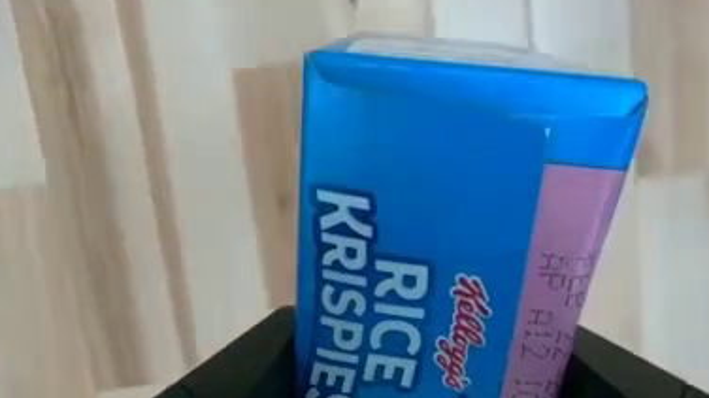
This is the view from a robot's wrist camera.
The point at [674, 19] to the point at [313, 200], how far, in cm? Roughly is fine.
26cm.
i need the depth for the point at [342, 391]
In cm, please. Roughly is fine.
9cm.
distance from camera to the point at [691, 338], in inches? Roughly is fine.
12in.
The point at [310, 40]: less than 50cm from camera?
Yes.
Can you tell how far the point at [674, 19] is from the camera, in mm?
277mm.
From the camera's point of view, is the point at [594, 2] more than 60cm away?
No.
